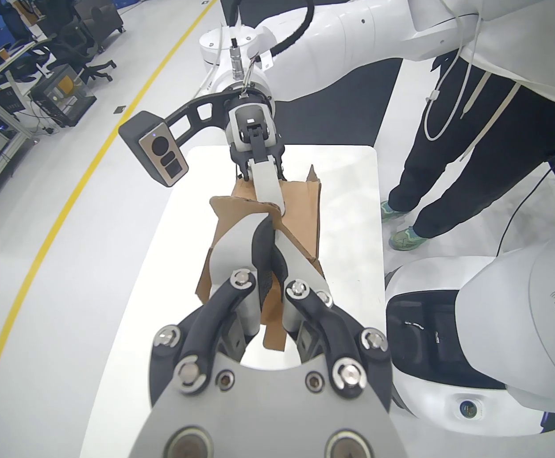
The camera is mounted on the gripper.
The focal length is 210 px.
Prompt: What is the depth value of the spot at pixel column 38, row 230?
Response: The camera is 4.9 ft from the spot at pixel column 38, row 230.

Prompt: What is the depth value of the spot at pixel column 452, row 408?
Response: The camera is 1.9 ft from the spot at pixel column 452, row 408.

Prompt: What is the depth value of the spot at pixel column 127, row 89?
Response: The camera is 7.3 ft from the spot at pixel column 127, row 89.

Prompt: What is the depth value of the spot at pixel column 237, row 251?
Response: The camera is 0.3 ft from the spot at pixel column 237, row 251.

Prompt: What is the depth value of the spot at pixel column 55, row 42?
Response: The camera is 6.2 ft from the spot at pixel column 55, row 42.

